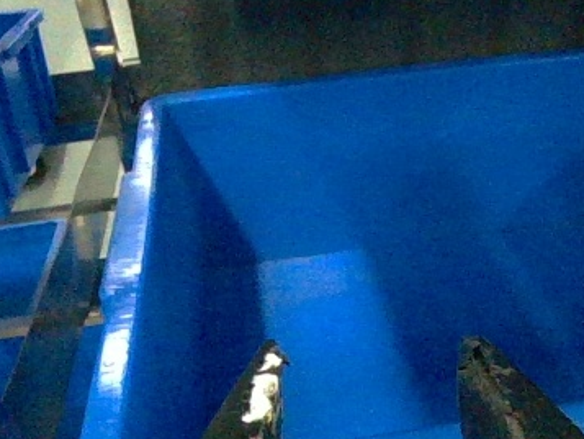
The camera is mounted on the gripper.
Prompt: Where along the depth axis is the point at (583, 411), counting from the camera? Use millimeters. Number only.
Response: 244

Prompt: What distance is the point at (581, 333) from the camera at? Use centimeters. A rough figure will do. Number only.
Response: 50

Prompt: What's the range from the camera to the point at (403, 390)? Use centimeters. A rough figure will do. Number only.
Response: 48

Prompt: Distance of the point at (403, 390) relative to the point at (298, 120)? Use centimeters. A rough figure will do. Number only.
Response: 22

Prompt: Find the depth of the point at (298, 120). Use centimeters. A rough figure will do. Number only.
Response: 53

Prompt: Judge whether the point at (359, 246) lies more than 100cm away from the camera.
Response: No.

